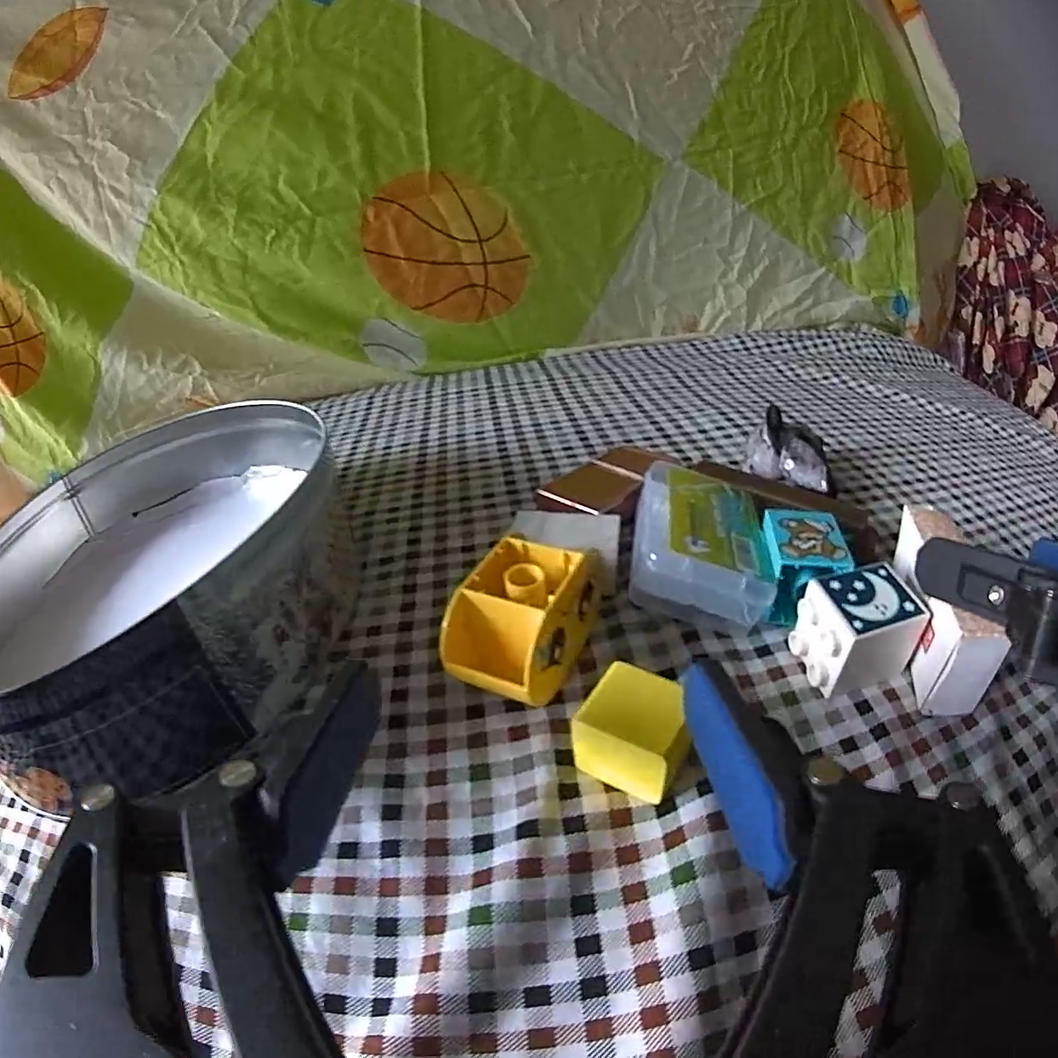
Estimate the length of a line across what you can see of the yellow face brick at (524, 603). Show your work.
True size ≈ 5.4 cm
Edges: (494, 694), (545, 545)
Size in the image = √((545 − 494)² + (694 − 545)²) = 157 px
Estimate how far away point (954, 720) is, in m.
0.133
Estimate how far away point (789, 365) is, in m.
0.456
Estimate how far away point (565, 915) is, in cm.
11.0
